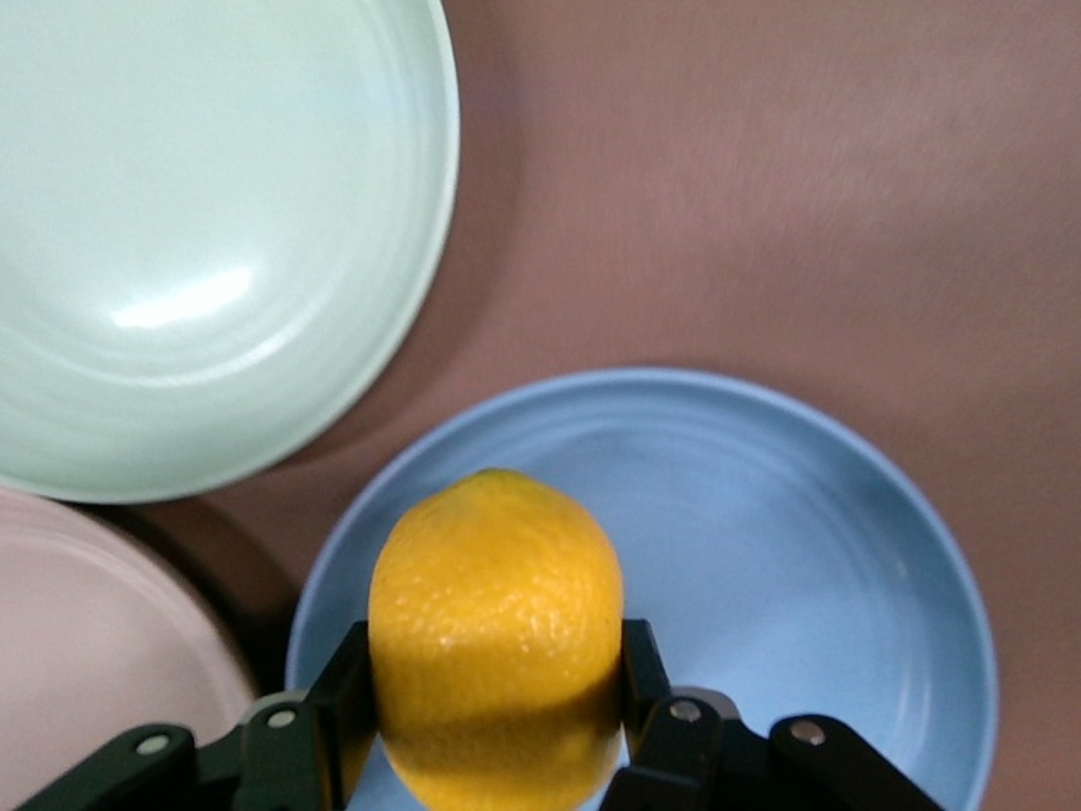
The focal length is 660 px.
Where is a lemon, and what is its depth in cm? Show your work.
Location: (495, 634)
Edges: (369, 640), (620, 640)
Apparent size = 620 - 369 = 251 px
Real size ~ 5.2 cm
Distance from the camera = focal length * real size / apparent size = 660 * 5.2 / 251 = 13.7 cm
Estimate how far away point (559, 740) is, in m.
0.13
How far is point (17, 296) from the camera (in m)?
0.19
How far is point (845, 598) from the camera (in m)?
0.19
